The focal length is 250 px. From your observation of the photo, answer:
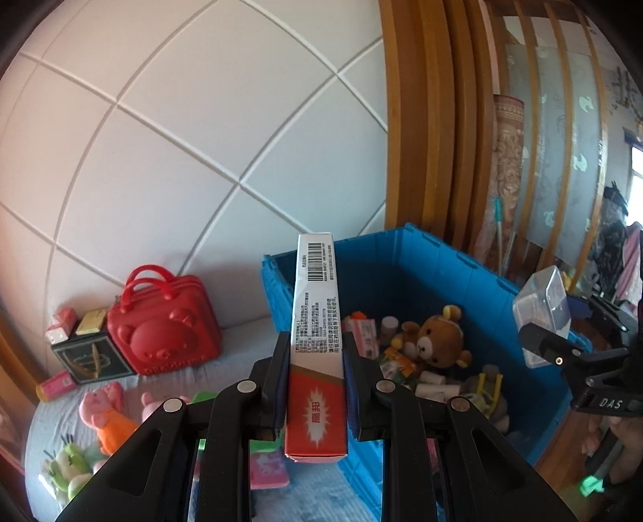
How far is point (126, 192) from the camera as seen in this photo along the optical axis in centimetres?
46.7

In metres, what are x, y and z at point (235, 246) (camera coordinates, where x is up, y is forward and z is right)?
(0.081, 0.675, -0.232)

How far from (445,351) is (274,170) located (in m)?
0.616

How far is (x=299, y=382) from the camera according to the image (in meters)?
0.094

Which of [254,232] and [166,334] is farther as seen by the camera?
[254,232]

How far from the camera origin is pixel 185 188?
0.540 metres

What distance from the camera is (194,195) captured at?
56.0 cm

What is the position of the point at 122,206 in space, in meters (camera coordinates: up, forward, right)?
(0.177, 0.478, -0.505)

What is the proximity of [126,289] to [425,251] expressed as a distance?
755 mm

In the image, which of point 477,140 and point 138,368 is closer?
point 138,368

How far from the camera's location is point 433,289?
58.5 centimetres

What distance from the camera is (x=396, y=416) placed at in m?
0.064

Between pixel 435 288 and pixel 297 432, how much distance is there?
23.09 inches

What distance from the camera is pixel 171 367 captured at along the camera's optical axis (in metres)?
0.573

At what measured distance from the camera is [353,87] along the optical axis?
0.574 meters

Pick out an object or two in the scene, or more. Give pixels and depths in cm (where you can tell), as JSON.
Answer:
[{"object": "dark box", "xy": [91, 357]}, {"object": "teddy bear", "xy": [432, 341], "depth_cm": 48.8}, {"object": "red bear case", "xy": [165, 329], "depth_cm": 50.9}, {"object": "blue crate", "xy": [454, 277], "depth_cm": 51.6}, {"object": "long red-and-white carton", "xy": [318, 333], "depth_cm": 11.0}]

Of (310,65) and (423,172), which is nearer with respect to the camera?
(310,65)

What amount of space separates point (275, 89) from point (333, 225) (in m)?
0.455
